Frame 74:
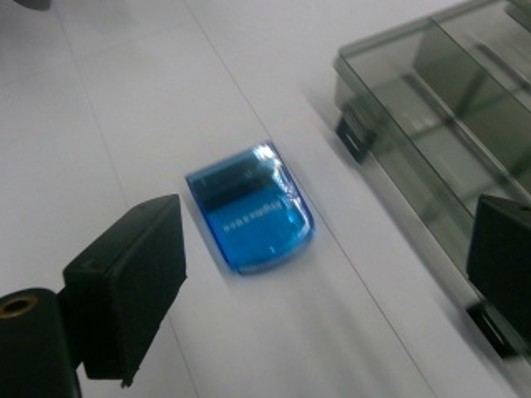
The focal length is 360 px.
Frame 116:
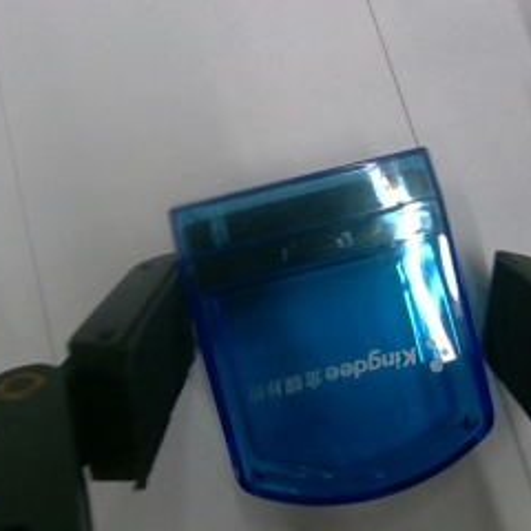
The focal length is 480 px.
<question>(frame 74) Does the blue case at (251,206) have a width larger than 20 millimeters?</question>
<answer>Yes</answer>
